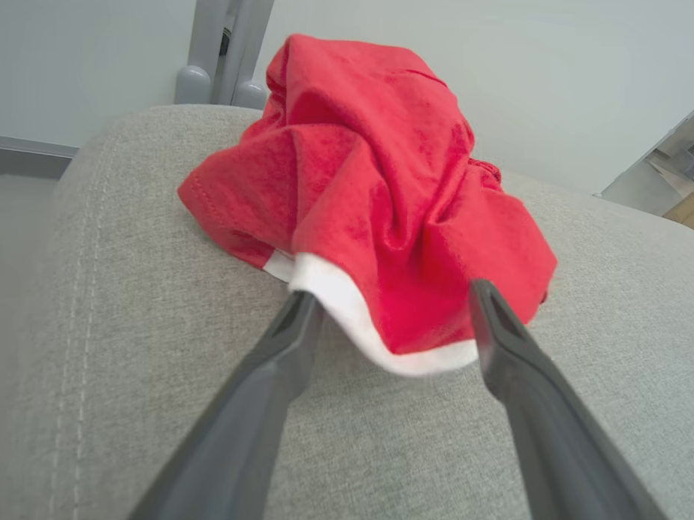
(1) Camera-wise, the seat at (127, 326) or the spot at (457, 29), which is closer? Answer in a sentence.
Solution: Between the spot at (457, 29) and the seat at (127, 326), the nearer to the camera turns out to be the seat at (127, 326).
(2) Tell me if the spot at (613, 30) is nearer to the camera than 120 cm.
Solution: yes
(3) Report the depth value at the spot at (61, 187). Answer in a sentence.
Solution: The distance from the camera to the spot at (61, 187) is 22 cm.
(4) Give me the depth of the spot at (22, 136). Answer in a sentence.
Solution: From the viewpoint of this photo, the spot at (22, 136) is 49 cm away.
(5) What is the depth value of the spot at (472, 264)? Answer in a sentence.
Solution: The distance between the lens and the spot at (472, 264) is 12 cm.
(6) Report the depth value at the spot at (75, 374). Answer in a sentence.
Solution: The distance between the lens and the spot at (75, 374) is 14 cm.
